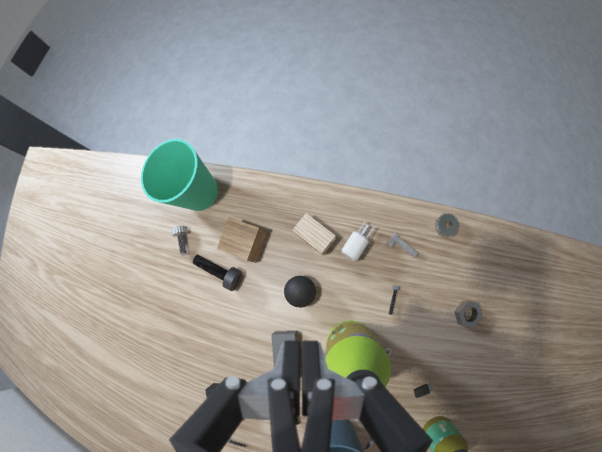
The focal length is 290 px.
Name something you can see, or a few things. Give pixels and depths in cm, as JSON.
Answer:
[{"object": "block", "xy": [314, 234], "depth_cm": 34.6}, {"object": "bolt", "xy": [393, 298], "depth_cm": 34.7}, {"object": "charger", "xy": [356, 244], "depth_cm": 33.6}, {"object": "cube", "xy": [242, 240], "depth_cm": 34.5}, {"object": "bottle", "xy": [356, 353], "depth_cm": 22.1}, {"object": "ball", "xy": [299, 291], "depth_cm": 33.0}]

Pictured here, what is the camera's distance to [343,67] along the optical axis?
3.810ft

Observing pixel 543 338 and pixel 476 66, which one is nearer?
pixel 543 338

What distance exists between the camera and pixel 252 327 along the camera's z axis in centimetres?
36.6

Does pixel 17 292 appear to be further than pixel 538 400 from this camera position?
Yes

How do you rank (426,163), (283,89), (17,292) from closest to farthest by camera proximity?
(17,292)
(426,163)
(283,89)

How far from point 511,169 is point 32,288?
1.631m

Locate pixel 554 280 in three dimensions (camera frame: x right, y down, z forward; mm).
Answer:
(397, 85, 324)

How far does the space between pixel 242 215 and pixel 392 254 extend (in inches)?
8.30

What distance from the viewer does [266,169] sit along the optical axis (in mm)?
1106

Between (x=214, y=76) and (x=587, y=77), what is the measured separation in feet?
7.513

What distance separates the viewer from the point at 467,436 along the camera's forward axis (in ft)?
0.980

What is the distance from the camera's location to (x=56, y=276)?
0.419 meters

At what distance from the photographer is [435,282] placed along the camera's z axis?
35.0 centimetres

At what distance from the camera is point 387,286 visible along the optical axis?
0.357m

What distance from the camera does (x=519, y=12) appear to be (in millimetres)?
1150

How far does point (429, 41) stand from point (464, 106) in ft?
1.353

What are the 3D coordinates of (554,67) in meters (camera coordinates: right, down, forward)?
(1.506, -0.941, 1.057)
